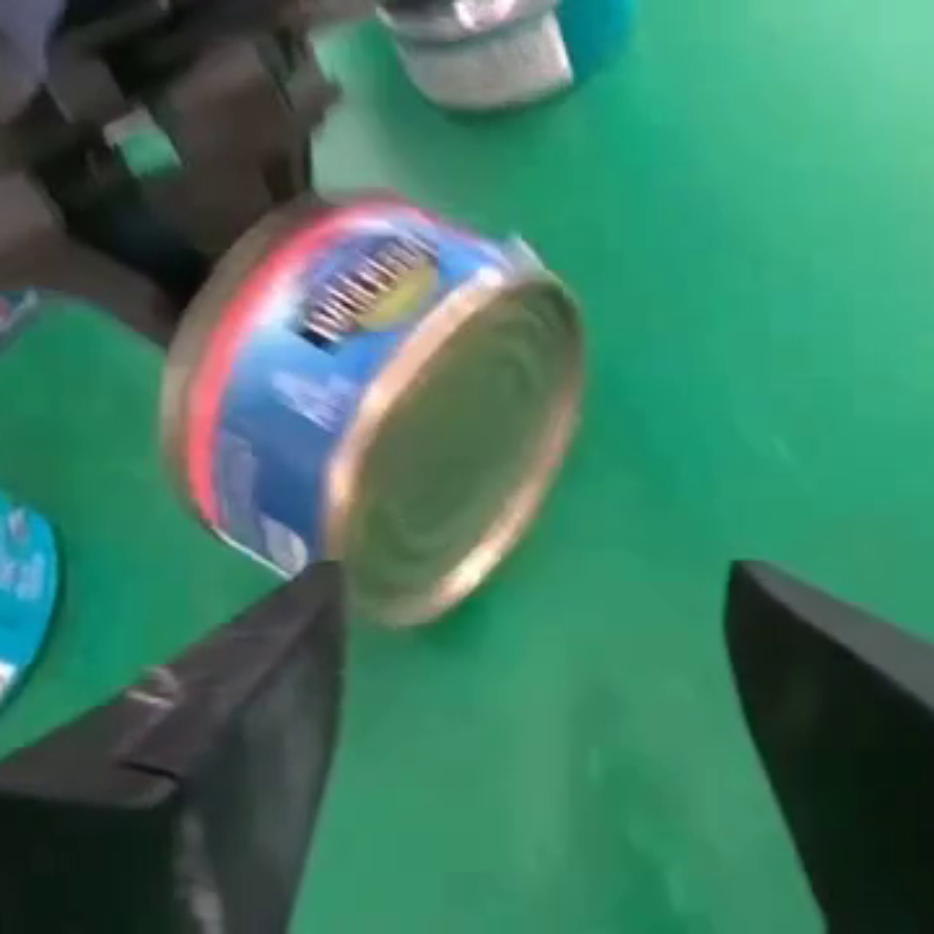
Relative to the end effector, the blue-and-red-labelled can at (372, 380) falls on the left.
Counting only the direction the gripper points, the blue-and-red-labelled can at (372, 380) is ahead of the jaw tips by 4 centimeters.
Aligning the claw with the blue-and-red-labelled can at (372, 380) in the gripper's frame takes 3 centimeters left and 2 centimeters up.
